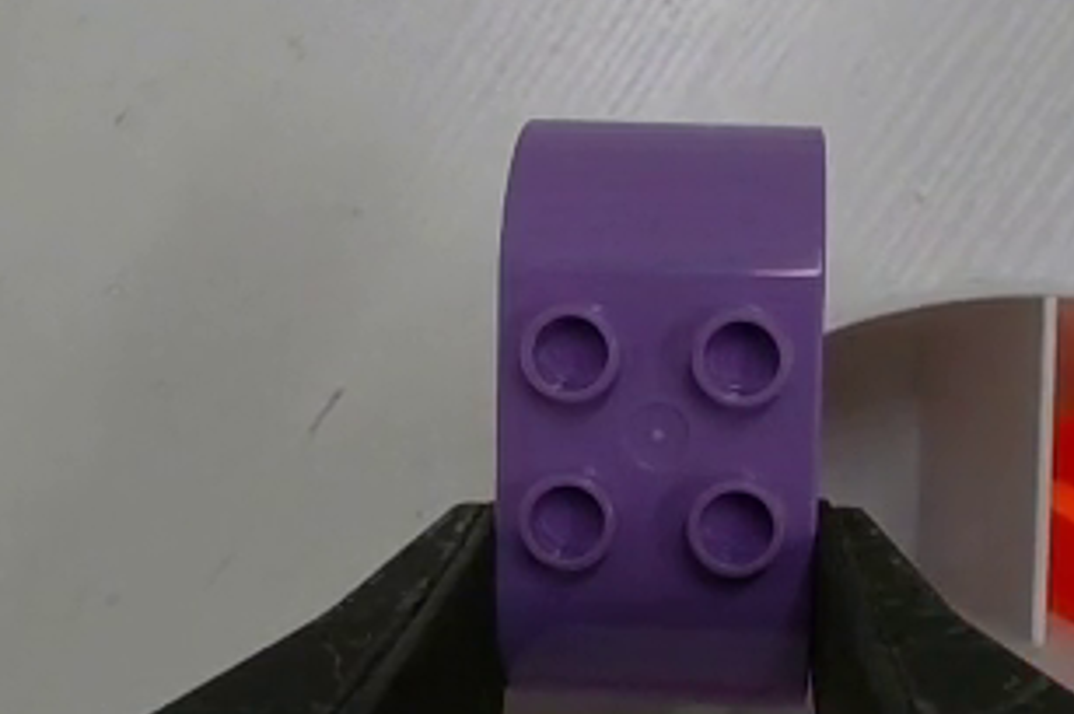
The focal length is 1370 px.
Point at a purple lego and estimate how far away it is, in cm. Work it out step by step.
Pixel: (662, 246)
Opposite edges: (649, 692), (666, 128)
Size in pixels = sqrt((666 - 649)^2 + (692 - 128)^2) = 564 px
Real size: about 5.9 cm
Depth = focal length * real size / size in pixels = 1370 * 5.9 / 564 = 14.3 cm
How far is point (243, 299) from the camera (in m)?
0.25
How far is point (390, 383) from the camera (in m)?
0.25
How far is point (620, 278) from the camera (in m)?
0.14
